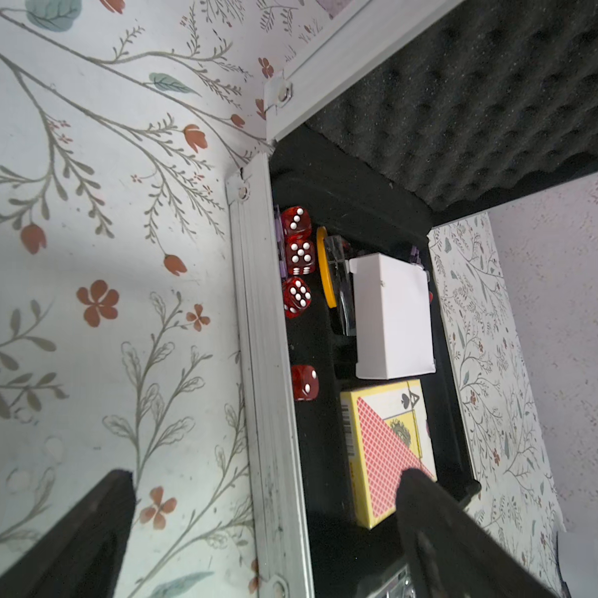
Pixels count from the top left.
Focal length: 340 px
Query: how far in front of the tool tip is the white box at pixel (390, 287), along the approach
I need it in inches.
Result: Still 5.1 inches.
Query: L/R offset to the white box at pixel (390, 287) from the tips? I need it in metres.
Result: I'd say 0.073 metres right.
